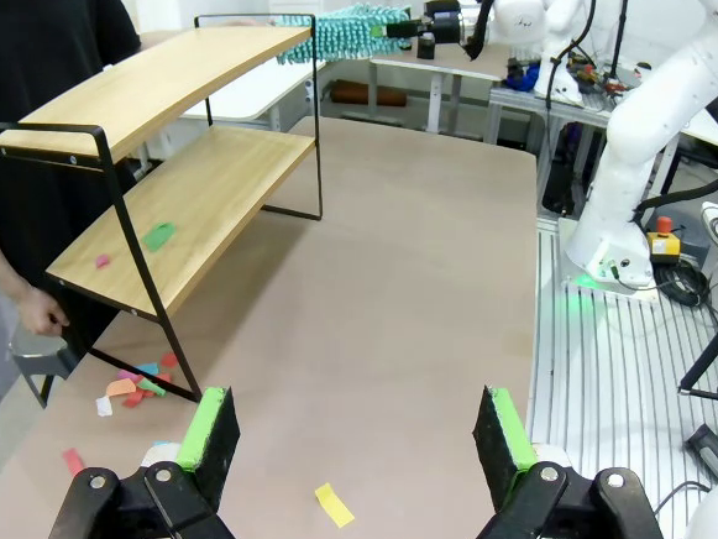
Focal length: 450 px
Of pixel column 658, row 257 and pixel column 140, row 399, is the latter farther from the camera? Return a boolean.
false
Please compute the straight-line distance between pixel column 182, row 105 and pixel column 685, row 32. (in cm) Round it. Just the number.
338
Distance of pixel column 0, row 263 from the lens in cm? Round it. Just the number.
58
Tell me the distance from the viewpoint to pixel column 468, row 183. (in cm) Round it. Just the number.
90
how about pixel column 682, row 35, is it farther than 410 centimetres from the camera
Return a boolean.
false
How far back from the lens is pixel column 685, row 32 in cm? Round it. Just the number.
219
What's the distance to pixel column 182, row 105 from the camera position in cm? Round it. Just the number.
36
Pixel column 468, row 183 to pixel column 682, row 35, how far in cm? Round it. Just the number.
281
